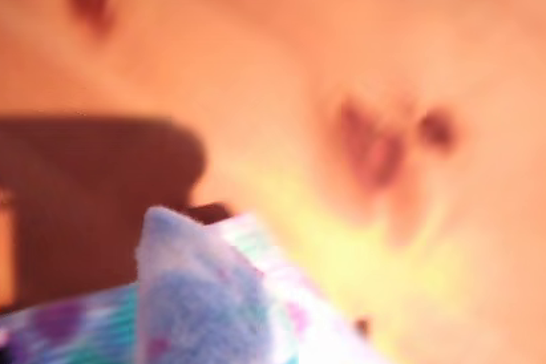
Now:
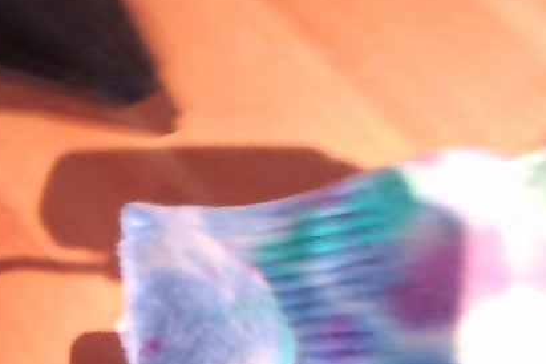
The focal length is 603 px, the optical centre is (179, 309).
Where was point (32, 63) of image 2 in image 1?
moved
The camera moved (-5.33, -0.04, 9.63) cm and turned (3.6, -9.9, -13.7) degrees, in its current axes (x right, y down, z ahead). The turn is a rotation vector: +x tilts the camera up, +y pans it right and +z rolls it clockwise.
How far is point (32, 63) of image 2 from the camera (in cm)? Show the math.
In image 1: it moved, so can't triangulate
Depth ≈ 10.5 cm
